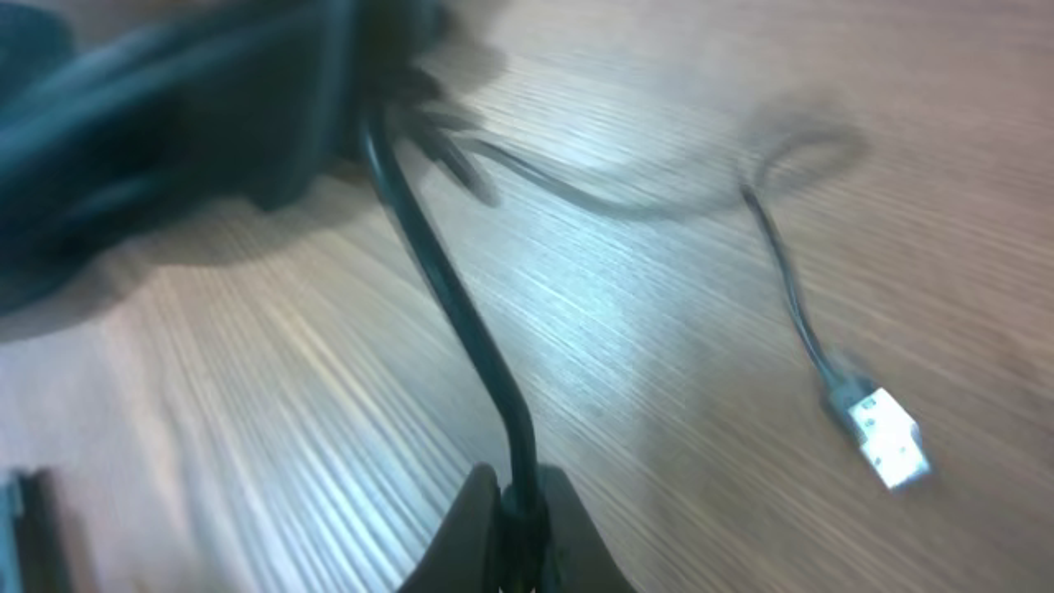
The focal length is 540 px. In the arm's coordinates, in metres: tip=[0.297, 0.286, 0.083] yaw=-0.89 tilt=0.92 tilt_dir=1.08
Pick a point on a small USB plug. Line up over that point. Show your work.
Small USB plug: at (880, 425)
Where the gripper would land: (658, 502)
Offset right in the picture ≈ 0.067 m
Offset up in the picture ≈ 0.019 m
Picture right, in the arm's axes = (cos(yaw), sin(yaw)) = (cos(-0.89), sin(-0.89)) = (0.629, -0.777)
Picture up, in the arm's axes = (-sin(yaw), cos(yaw)) = (0.777, 0.629)
Move = offset right · picture right + offset up · picture up = 0.067 · (0.629, -0.777) + 0.019 · (0.777, 0.629) = (0.057, -0.040) m
New position = tip + move = (0.297, 0.286) + (0.057, -0.040) = (0.354, 0.246) m
Length of the move = √(0.057² + (-0.040)²) = 0.070 m
Already lined up (within 0.02 m)? 0.070 ≥ 0.02, so no
